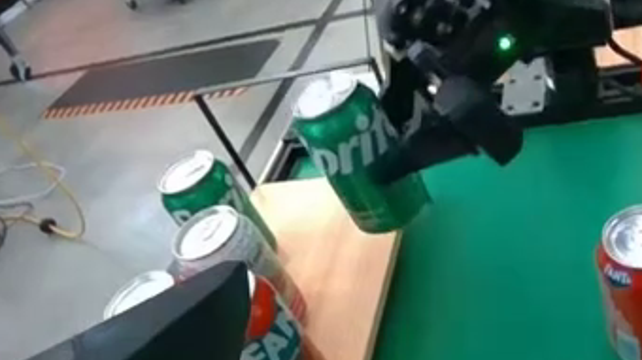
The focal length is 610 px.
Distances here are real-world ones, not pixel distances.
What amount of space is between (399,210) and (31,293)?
2298mm

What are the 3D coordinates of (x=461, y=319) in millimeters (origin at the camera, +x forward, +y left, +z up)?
(526, -124, -123)

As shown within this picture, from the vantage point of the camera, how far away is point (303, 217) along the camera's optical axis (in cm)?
64.9

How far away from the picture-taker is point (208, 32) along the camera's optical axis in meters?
3.67

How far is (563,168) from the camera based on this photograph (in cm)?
60.7

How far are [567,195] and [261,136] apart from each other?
6.863 ft

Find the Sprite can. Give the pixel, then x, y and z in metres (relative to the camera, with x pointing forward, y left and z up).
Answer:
[359, 155], at (0.437, -0.029, 0.017)

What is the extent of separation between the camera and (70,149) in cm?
321.4

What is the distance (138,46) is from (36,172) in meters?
1.12

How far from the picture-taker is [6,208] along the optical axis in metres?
3.01

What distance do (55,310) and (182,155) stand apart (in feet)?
2.60

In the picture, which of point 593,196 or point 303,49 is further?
point 303,49

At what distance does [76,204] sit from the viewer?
2.77m

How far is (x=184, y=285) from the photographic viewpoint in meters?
0.10

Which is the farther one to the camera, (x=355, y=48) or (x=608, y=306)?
(x=355, y=48)

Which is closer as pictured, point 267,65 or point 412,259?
point 412,259

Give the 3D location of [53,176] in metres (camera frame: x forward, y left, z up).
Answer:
(2.955, 1.187, 0.016)

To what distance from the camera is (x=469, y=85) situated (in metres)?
0.38
